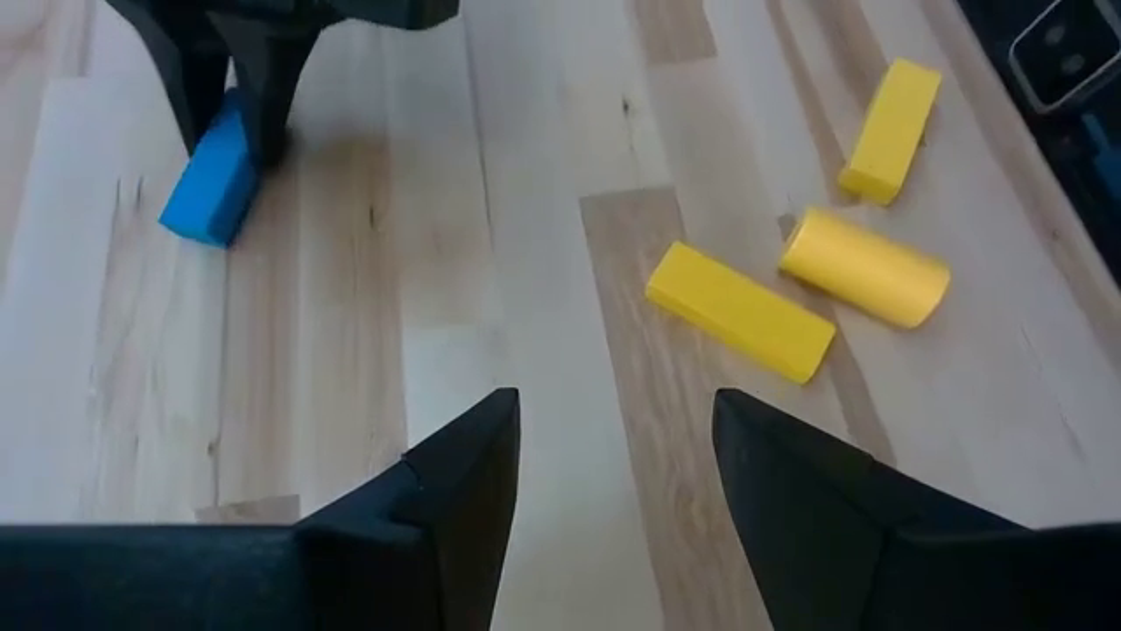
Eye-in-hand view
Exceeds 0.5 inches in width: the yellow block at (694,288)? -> Yes
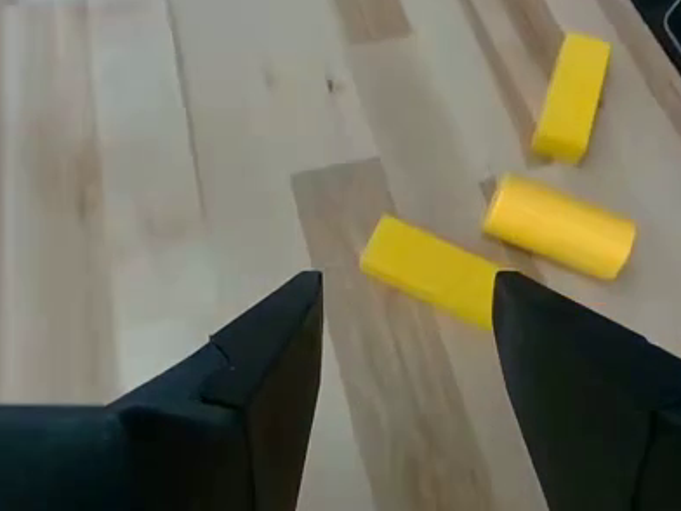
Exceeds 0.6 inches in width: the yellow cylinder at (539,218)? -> Yes
